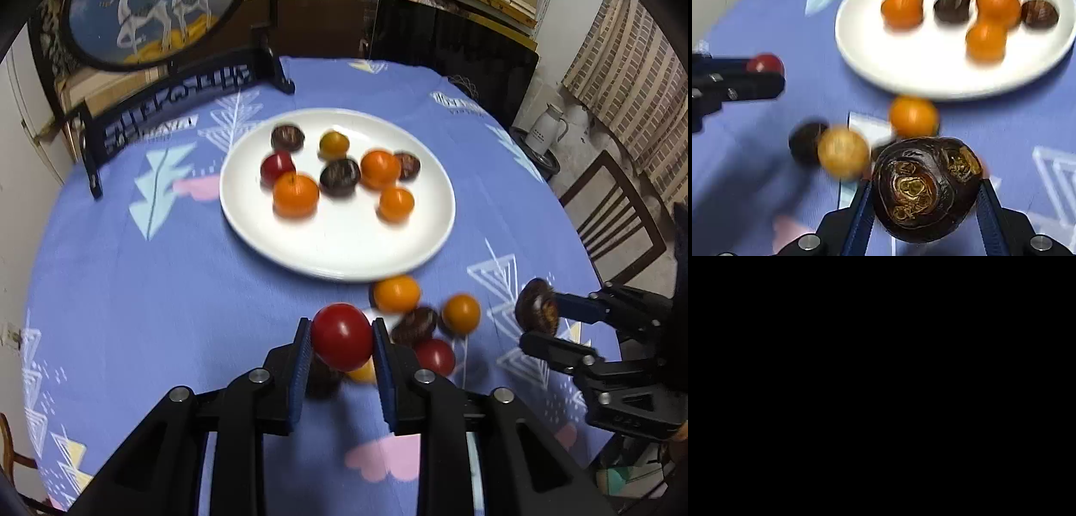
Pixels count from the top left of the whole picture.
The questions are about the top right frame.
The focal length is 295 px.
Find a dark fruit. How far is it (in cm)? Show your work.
Pixel: (924, 189)
Opposite edges: (872, 190), (979, 190)
Apparent span = 979 - 872 = 107 px
True span ≈ 4.1 cm
Distance from the camera = focal length * true span / apparent span = 295 * 4.1 / 107 = 11.3 cm
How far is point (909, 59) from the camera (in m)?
0.283
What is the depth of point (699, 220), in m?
0.228
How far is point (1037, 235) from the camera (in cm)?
7.8
